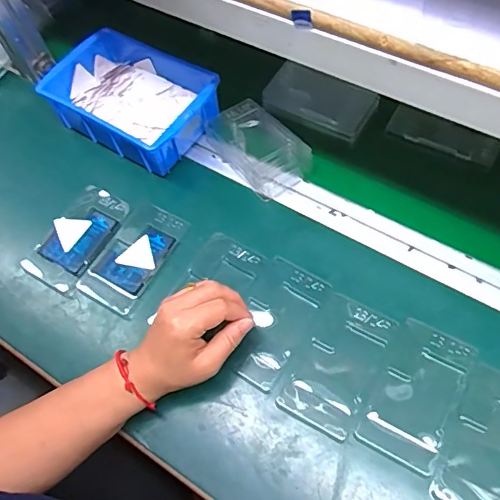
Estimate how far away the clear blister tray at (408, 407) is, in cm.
46.0
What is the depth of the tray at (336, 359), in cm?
48.4
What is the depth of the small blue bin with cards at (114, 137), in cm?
63.7
